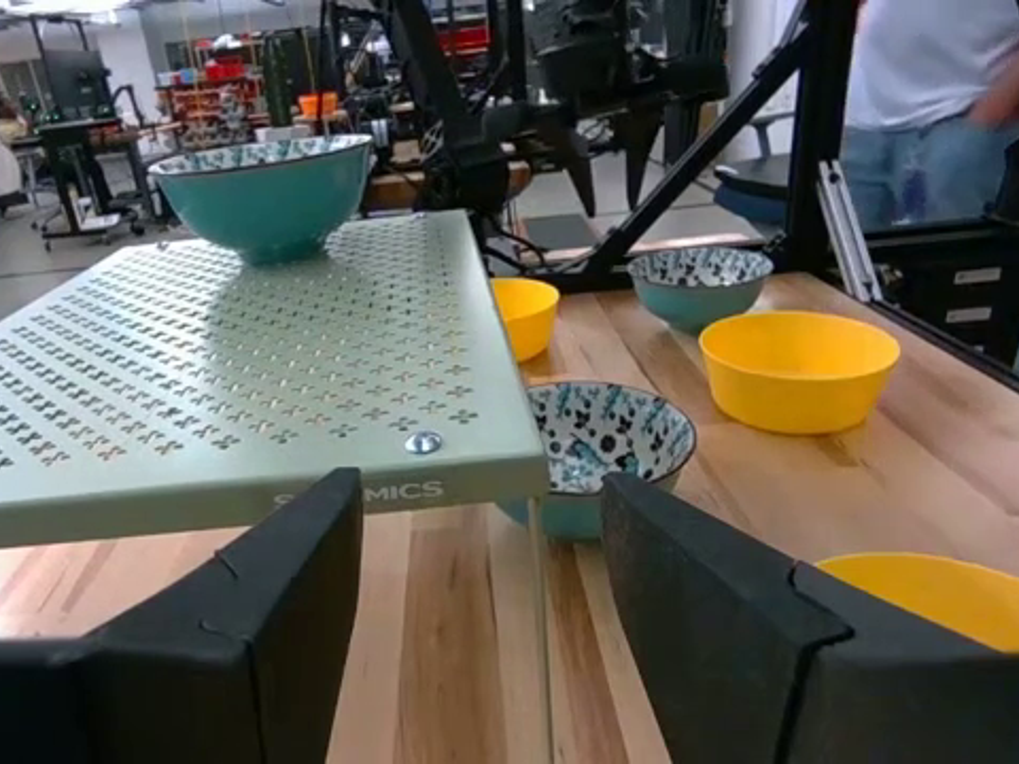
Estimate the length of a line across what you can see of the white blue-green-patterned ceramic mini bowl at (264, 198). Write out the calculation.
True size ~ 9.7 cm
Edge pixels: (178, 214), (362, 190)
Size in the image = sqrt((362 - 178)**2 + (214 - 190)**2) = 186 px
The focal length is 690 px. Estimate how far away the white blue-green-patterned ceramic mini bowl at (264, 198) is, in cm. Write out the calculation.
Distance = focal length * true size / size in the image = 690 * 9.7 / 186 = 36.0 cm
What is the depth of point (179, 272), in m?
0.379
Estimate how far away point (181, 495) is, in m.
0.173
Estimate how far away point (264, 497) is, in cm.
17.2
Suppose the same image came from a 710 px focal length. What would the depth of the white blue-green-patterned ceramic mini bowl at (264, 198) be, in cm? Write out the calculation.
Distance = focal length * true size / size in the image = 710 * 9.7 / 186 = 37.0 cm
